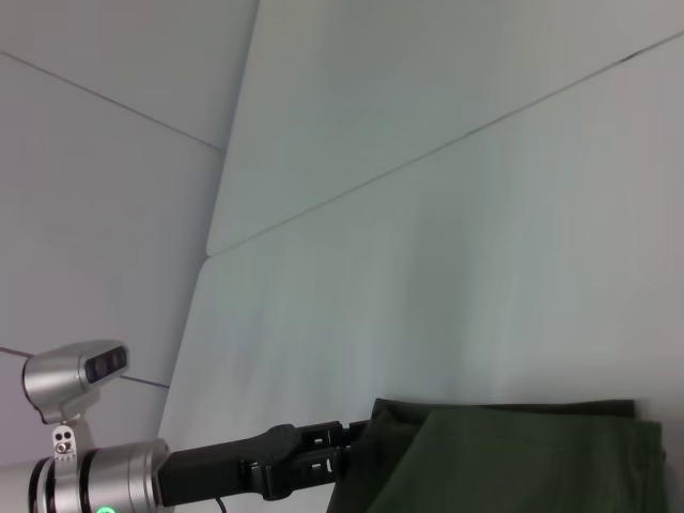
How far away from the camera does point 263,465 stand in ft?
1.40

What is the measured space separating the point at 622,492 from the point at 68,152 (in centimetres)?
88.6

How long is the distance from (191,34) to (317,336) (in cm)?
69.6

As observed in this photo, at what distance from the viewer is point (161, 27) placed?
107.7 centimetres

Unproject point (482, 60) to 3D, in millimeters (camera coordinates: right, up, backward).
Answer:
(114, 169, -555)

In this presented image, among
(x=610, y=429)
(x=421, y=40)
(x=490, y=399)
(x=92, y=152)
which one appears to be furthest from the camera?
(x=92, y=152)

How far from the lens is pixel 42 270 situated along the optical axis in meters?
0.91

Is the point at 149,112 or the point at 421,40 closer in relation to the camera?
the point at 421,40

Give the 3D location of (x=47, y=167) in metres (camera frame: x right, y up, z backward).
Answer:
(-0.433, 0.131, -0.939)

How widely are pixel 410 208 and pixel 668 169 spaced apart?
0.24 meters

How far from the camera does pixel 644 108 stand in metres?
0.40

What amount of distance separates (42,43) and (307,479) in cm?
81.6

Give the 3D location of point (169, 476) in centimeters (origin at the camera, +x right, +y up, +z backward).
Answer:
(-11.8, -14.4, -43.1)

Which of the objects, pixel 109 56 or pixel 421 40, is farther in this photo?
pixel 109 56

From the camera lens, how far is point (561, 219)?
425 mm

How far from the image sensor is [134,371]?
96.6cm

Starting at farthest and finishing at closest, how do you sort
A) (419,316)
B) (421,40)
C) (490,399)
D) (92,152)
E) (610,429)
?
1. (92,152)
2. (421,40)
3. (419,316)
4. (490,399)
5. (610,429)

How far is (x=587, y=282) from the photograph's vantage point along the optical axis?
393 millimetres

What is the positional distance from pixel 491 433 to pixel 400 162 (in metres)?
0.30

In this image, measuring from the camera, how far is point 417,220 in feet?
1.83

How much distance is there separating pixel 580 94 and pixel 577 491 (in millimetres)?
261

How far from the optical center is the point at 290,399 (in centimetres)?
64.8
